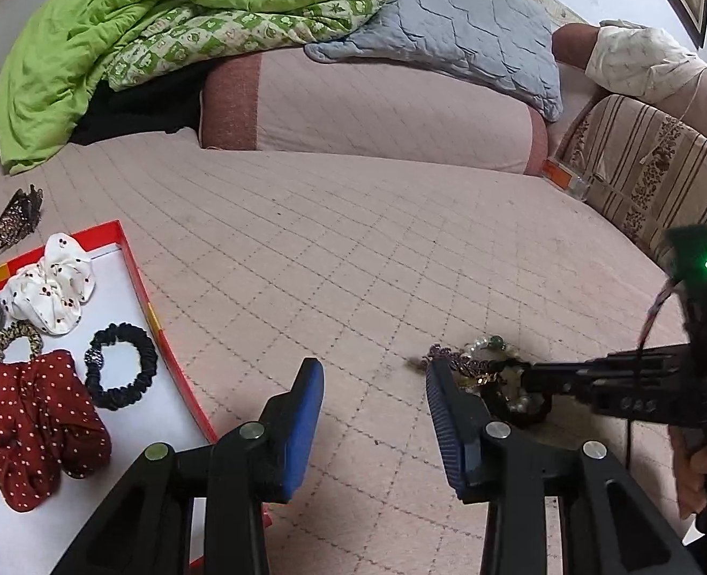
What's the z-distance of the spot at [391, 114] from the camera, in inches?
21.4in
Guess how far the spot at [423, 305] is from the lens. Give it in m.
0.272m
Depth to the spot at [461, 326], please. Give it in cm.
26.1cm
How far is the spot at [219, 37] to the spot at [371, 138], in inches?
13.2in
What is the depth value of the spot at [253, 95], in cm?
46.1cm
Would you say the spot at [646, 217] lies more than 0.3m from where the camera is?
Yes
